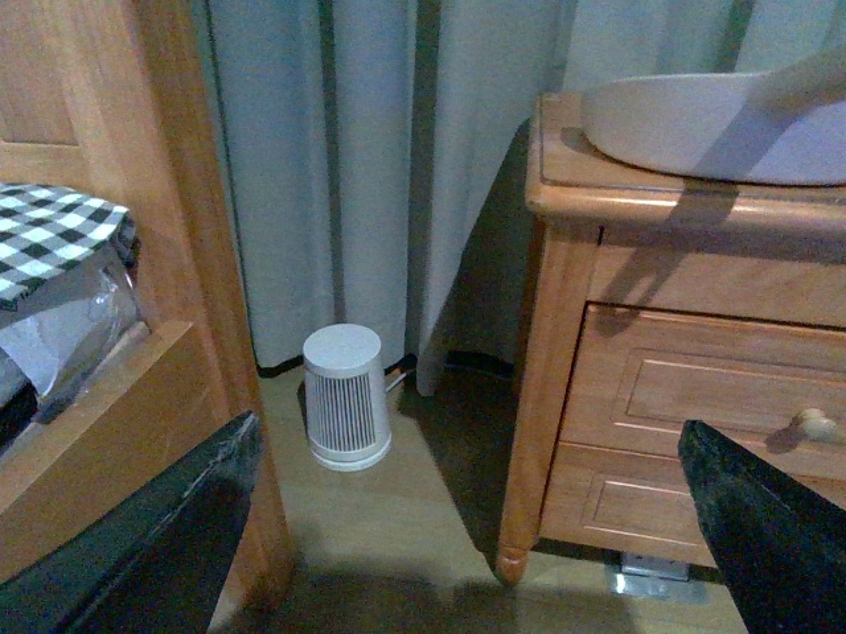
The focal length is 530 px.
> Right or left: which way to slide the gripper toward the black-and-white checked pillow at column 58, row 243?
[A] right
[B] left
B
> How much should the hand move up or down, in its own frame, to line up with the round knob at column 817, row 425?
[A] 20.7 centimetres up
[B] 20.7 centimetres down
B
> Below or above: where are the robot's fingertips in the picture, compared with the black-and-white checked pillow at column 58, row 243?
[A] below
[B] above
A
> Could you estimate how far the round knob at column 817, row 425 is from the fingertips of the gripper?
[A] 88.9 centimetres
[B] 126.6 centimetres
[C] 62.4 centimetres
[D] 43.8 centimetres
D
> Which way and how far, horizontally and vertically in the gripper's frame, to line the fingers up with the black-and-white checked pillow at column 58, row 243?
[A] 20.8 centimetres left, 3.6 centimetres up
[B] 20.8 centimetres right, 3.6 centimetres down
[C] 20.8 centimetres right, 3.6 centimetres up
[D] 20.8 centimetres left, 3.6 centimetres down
D
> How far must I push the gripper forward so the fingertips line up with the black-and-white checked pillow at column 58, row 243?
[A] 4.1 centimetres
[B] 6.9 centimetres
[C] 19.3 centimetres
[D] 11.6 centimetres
C
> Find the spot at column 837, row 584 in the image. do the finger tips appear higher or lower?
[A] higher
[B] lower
A
